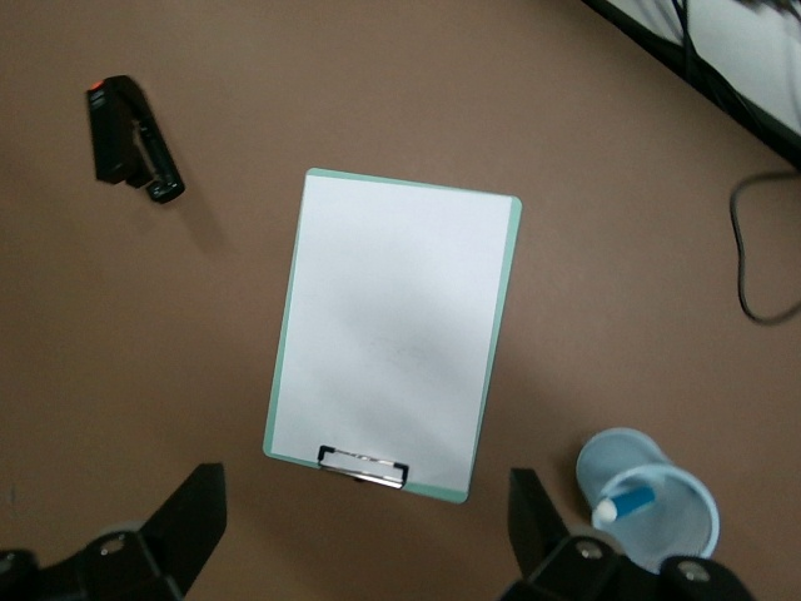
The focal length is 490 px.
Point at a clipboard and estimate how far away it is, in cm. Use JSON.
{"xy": [402, 263], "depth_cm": 48.9}
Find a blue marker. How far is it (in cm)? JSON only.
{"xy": [613, 507], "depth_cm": 35.8}
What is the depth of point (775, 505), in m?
0.438
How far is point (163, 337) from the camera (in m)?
0.538
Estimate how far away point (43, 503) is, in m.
0.570
